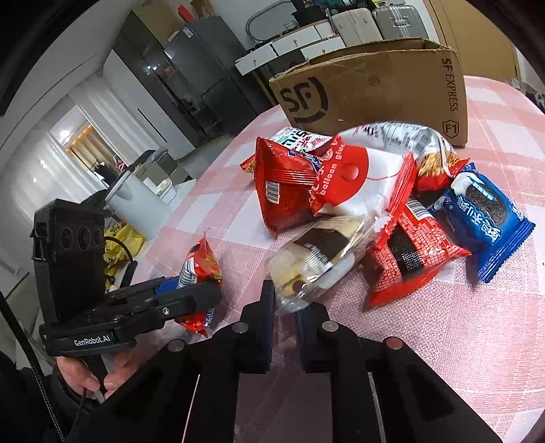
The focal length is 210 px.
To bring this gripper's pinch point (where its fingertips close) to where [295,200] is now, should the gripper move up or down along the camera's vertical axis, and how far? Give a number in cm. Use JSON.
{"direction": "up", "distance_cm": 6.6}

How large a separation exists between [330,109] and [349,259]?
0.184 meters

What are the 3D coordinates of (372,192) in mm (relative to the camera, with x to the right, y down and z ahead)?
(56, -27, 118)

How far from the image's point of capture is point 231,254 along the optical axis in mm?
228

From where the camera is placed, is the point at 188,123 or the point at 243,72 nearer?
the point at 243,72

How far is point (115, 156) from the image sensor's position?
2747 millimetres

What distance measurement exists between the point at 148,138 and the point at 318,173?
156.53 inches

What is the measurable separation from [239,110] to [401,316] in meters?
2.677

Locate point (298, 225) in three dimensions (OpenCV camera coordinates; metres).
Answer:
(0.016, -0.010, 0.203)

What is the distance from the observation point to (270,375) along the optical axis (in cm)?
12.8

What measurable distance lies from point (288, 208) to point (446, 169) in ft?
0.435

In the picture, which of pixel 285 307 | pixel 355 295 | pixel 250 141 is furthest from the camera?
pixel 250 141

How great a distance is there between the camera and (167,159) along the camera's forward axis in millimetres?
1780

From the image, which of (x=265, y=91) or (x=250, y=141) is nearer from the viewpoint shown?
(x=250, y=141)

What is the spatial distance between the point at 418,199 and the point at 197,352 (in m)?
0.166

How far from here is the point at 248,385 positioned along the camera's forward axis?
0.129 metres

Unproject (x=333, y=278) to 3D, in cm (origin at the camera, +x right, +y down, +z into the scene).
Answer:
(2.7, 2.3, 10.9)

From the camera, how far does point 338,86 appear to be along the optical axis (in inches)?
6.80

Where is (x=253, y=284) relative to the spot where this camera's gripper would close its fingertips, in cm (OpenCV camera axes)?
(-2.8, 0.8, 5.8)

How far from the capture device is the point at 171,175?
1797mm

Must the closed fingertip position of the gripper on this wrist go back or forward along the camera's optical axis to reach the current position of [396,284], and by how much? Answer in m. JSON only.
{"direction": "back", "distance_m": 0.025}

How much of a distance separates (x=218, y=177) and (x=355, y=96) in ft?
0.997

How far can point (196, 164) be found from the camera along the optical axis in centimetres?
281.3

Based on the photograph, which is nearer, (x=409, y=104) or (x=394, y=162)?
(x=394, y=162)

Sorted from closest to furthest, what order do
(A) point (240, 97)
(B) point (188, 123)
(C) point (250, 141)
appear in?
(C) point (250, 141)
(A) point (240, 97)
(B) point (188, 123)

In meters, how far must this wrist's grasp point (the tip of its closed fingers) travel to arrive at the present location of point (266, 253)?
0.079

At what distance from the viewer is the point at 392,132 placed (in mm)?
130
